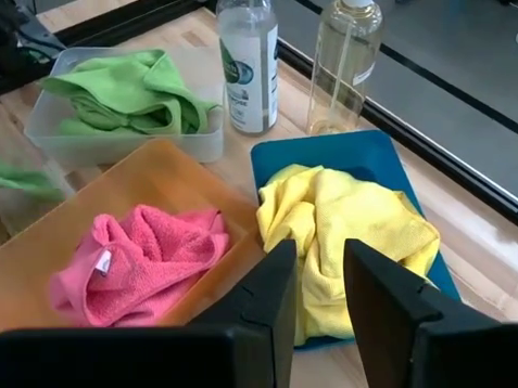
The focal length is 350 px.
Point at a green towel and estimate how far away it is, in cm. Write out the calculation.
Pixel: (126, 91)
Opposite edges: (128, 54), (129, 132)
Size in the image = √((129 − 128)² + (132 − 54)²) = 78 px
Real size ≈ 10.4 cm
Distance from the camera = focal length × real size ÷ size in the image = 350 × 10.4 ÷ 78 = 46.7 cm
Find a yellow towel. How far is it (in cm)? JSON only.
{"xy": [324, 208], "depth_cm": 38.6}
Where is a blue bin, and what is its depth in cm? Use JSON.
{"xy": [357, 153], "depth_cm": 50.0}
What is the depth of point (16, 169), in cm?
45.9
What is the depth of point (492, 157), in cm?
169.8
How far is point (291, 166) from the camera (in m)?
0.49
